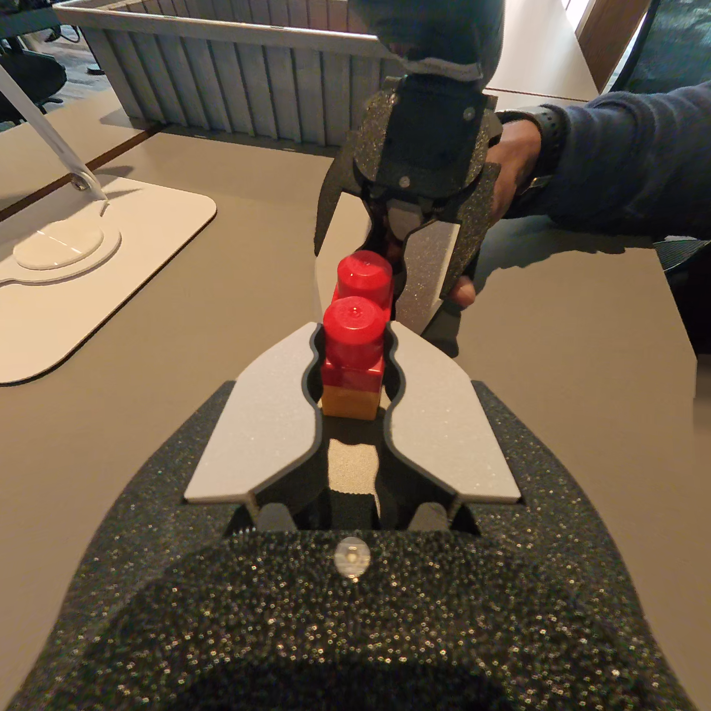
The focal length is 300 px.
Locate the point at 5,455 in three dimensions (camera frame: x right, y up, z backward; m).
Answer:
(-0.190, -0.054, -0.162)

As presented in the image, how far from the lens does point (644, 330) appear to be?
0.734ft

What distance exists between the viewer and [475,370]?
20.1 centimetres

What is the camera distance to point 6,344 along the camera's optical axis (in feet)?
0.648

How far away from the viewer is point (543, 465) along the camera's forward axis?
68mm

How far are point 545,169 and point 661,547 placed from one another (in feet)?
0.837

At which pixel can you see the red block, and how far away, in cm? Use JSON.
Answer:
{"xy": [355, 331], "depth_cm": 12.0}

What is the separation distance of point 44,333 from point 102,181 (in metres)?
0.208

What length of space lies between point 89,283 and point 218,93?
0.289 m

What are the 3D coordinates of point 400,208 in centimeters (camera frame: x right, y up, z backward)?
(2.7, 9.0, -18.2)

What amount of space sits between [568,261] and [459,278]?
0.559 feet

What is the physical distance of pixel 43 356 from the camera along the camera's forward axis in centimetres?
19.4

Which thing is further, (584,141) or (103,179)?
(103,179)

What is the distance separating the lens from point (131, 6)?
391 millimetres

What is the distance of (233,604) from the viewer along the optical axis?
0.144 ft

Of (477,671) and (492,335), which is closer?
(477,671)

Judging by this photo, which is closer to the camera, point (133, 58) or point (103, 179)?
point (103, 179)

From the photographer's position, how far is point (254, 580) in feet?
0.151
